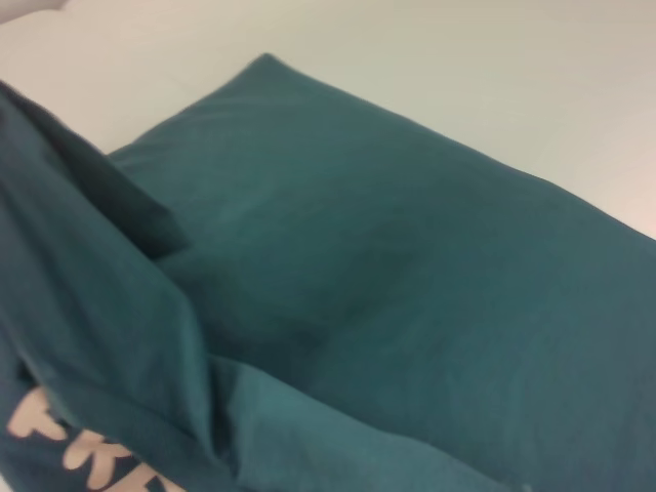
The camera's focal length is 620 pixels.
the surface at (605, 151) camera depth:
21 in.
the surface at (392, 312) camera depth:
17 in.
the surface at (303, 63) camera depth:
26 in.
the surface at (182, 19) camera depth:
29 in.
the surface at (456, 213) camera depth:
19 in.
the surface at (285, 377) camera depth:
15 in.
